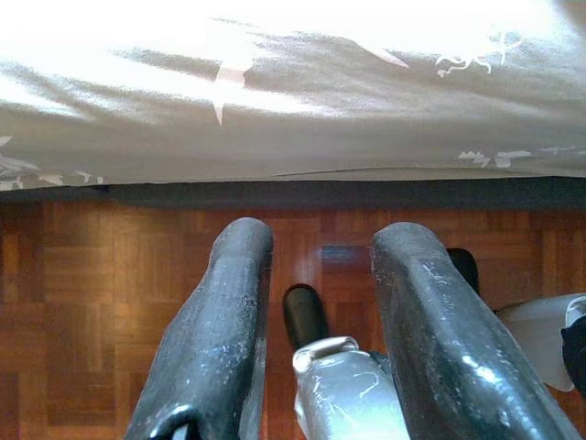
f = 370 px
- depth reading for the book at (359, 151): No book visible
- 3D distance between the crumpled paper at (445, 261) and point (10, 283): Not in view
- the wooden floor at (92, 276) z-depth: 0.713 m
